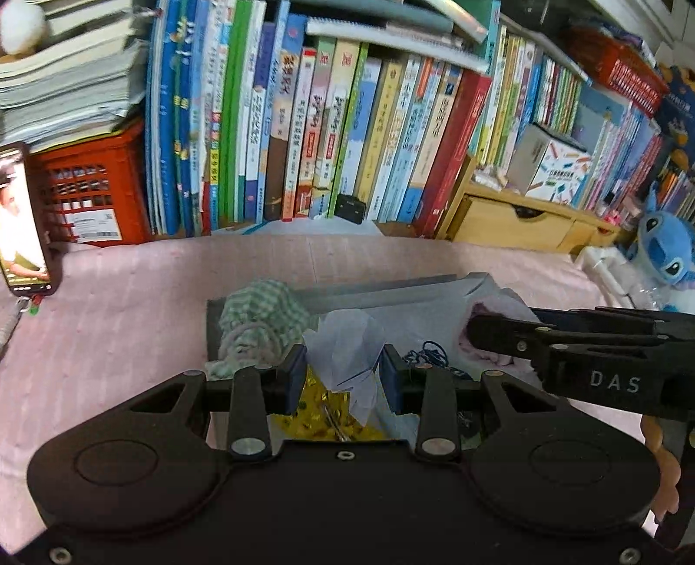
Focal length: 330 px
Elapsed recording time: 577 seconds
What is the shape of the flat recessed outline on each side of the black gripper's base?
Each recessed outline is oval.

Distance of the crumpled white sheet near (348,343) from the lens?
Roughly 141 mm.

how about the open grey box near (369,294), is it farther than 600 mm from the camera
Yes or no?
No.

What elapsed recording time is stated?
577 seconds

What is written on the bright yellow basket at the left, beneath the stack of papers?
The basket is orange-red, not yellow.

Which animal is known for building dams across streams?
The beaver

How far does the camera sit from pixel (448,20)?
Roughly 241 mm.

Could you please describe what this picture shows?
A black gripper holds a crumpled white piece of material above an open grey container of assorted items on a pink-covered surface, with rows of books behind it.

